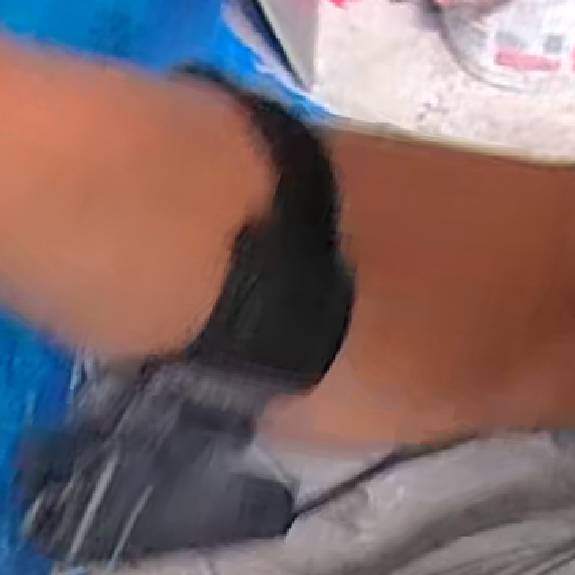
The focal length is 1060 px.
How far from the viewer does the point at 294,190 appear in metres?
0.244

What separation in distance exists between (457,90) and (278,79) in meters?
0.200

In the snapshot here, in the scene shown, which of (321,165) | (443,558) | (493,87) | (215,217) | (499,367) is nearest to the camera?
(215,217)

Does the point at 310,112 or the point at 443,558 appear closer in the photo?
the point at 443,558

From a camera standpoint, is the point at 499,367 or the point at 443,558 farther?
the point at 443,558

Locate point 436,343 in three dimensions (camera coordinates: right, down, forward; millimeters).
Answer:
(40, 15, 284)

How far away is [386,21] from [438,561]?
29.54 inches

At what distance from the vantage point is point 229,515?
0.261m

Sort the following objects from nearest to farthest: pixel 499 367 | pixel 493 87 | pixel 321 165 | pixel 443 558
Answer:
1. pixel 321 165
2. pixel 499 367
3. pixel 443 558
4. pixel 493 87

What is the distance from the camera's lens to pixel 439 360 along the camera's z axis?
0.288 metres

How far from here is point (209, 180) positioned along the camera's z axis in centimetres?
22.8

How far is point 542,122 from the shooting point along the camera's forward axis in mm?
1098

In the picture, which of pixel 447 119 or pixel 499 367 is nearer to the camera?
pixel 499 367

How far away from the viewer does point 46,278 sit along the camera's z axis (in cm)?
21.0

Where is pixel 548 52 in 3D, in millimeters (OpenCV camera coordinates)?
(272, -244, 1077)

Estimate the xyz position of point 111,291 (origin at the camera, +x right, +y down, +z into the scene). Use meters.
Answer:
(-0.036, 0.001, 0.220)

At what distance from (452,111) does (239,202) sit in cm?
93.0

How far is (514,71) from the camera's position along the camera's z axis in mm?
1106

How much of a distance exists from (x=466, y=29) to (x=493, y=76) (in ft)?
0.201

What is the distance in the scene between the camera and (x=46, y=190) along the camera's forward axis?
0.193 m

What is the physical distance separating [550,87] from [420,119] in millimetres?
142

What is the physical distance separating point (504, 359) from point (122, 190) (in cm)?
13.9

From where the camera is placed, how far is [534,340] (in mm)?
301
